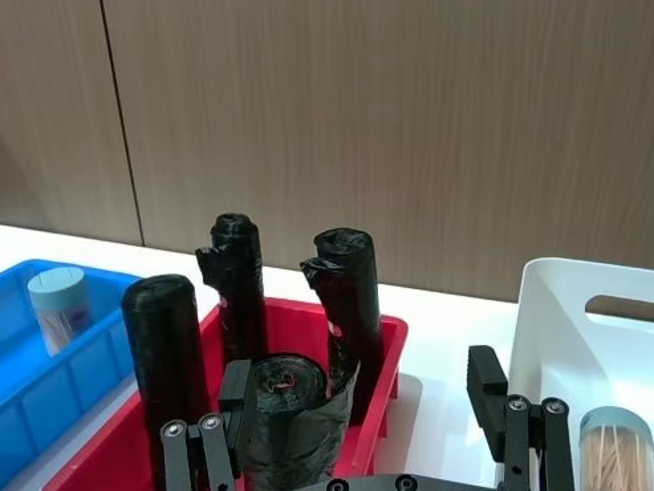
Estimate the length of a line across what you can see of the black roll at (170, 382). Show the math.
Real span ≈ 4.1 cm
Endpoints: (140, 387), (204, 378)
Span in pixels = √((204 − 140)² + (387 − 378)²) = 65 px
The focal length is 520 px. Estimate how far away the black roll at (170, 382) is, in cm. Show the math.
Depth = focal length × real span / span in pixels = 520 × 4.1 / 65 = 32.8 cm
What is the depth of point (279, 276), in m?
0.68
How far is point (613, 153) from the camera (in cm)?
52.6
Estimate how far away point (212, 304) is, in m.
0.62
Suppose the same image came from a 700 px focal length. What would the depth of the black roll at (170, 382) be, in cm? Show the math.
Depth = focal length × real span / span in pixels = 700 × 4.1 / 65 = 44.2 cm
